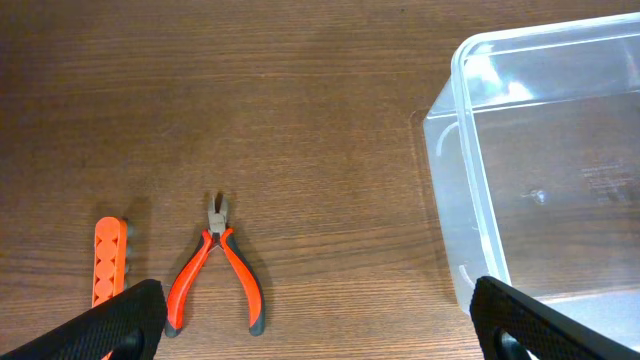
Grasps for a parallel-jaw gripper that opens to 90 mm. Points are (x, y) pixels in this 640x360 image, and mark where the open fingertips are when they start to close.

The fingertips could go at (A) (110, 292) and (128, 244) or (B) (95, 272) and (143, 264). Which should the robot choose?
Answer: B

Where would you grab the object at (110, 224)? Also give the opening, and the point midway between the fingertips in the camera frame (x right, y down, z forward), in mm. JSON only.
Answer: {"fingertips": [[87, 266], [152, 250]], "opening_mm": 53, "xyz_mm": [-160, 61, 255]}

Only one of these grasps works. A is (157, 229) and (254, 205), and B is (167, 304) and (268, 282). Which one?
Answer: B

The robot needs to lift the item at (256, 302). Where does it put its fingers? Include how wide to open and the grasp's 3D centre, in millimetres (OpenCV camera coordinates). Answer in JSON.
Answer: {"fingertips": [[164, 278], [276, 287]], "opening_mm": 89, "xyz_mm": [-80, 80, 254]}

